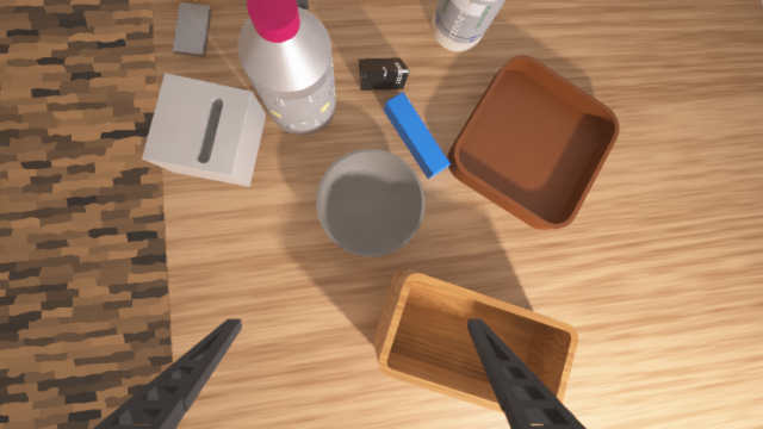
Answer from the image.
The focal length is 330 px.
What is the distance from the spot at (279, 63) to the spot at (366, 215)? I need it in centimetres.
15.6

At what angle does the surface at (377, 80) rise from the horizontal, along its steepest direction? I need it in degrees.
90

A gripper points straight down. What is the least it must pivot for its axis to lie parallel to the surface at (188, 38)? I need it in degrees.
90

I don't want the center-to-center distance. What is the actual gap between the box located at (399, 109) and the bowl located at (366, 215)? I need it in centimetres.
1.6

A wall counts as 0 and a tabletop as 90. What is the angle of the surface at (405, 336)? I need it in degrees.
90

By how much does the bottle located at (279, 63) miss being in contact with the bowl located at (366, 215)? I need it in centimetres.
4.0

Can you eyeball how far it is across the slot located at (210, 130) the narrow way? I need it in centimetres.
1.1

